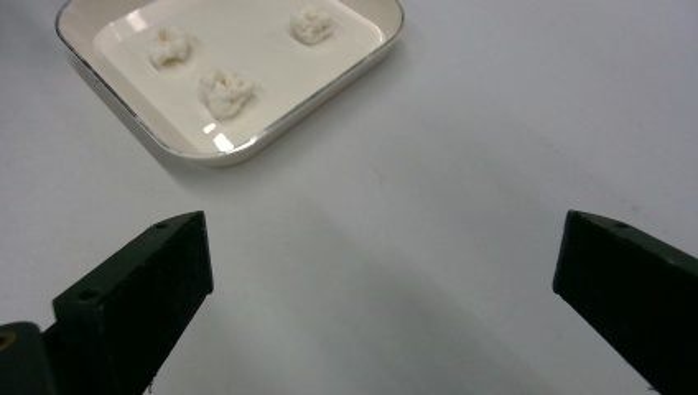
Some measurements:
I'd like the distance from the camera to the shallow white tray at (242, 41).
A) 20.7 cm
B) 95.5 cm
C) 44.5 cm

A)

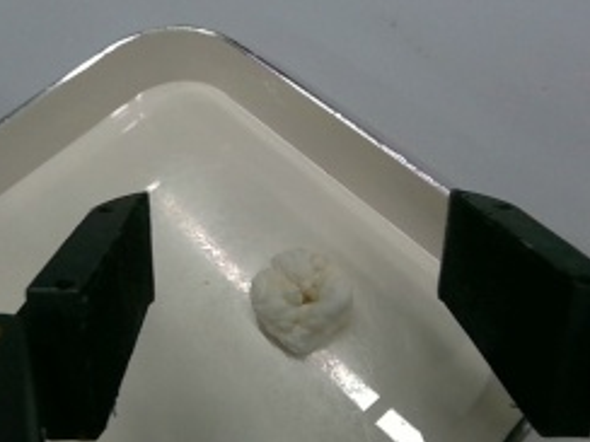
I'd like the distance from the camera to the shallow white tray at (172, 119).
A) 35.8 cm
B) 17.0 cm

B)

